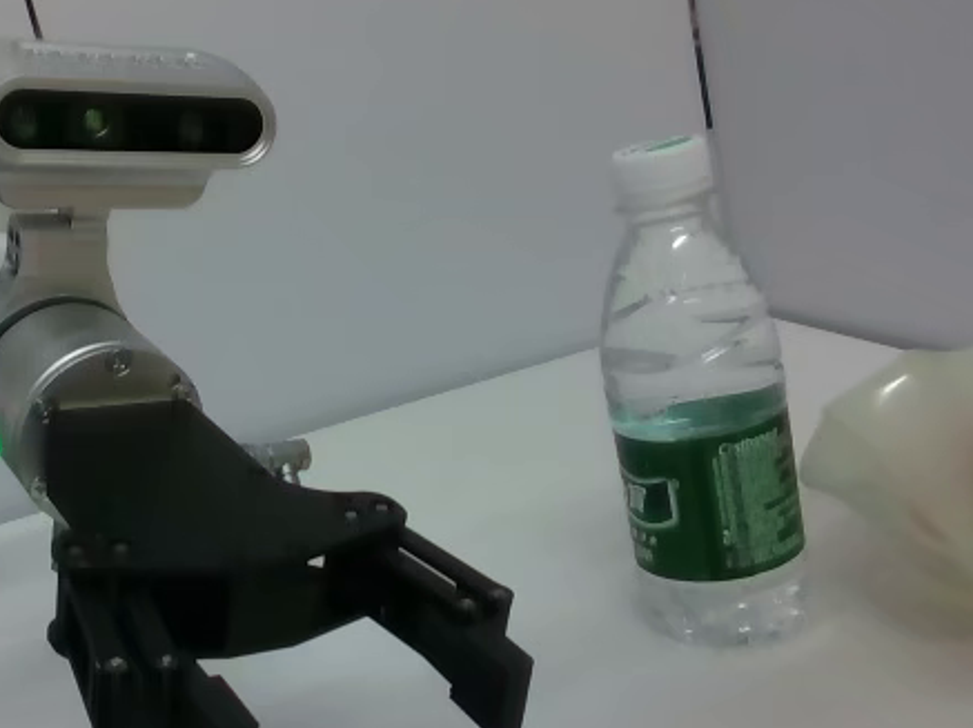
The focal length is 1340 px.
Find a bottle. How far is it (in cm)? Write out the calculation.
Location: (702, 428)
Endpoints: (660, 144), (731, 644)
Size in pixels = √((731 − 660)² + (644 − 144)²) = 505 px
True size ≈ 17.9 cm
Distance from the camera = focal length × true size / size in pixels = 1340 × 17.9 / 505 = 47.5 cm
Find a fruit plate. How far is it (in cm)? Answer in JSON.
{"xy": [909, 470], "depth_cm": 52.6}
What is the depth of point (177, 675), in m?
0.31
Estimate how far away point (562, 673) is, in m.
0.50
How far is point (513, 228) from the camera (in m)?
0.89
